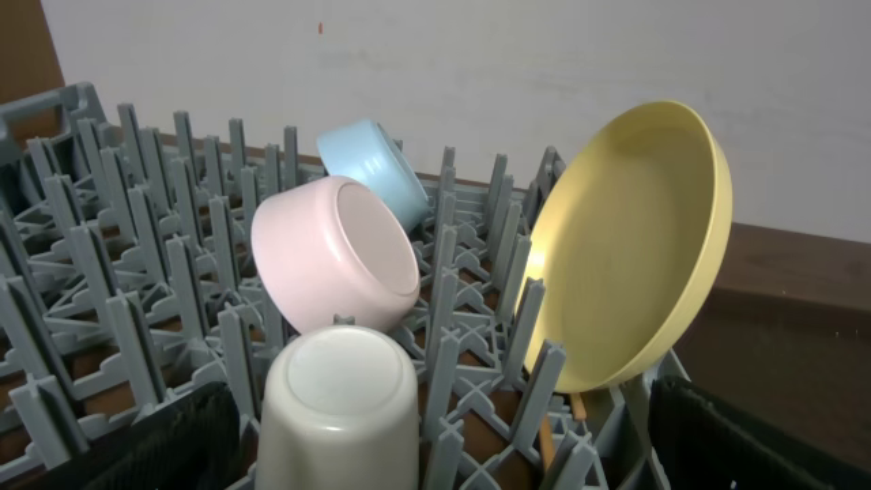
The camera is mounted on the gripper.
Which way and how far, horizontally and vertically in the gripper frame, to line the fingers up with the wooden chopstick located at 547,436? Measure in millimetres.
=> 66 mm to the right, 146 mm down
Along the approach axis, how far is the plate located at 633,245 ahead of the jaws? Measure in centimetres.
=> 17.1 cm
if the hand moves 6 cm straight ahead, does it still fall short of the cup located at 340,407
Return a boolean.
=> false
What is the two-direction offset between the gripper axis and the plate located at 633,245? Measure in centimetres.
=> 11.9 cm to the right, 4.6 cm down
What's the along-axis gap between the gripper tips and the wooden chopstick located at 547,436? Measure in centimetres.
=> 11.6 cm
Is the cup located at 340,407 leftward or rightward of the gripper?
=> left
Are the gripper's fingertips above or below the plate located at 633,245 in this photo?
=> below
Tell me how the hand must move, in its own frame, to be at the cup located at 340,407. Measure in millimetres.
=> 34 mm to the left, 49 mm down, 45 mm forward
